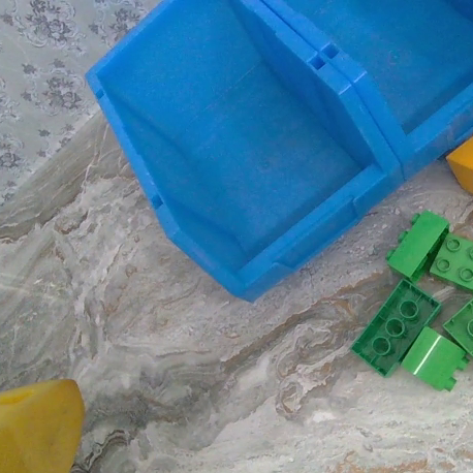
I want to add a text label beside the small green brick at 408,310 on its side away from the gripper. Should it go to the right or left of the small green brick at 408,310?
Answer:
Right
If this photo were printed across a two-page spread, which page would the small green brick at 408,310 be on, left or right?
Answer:
Right
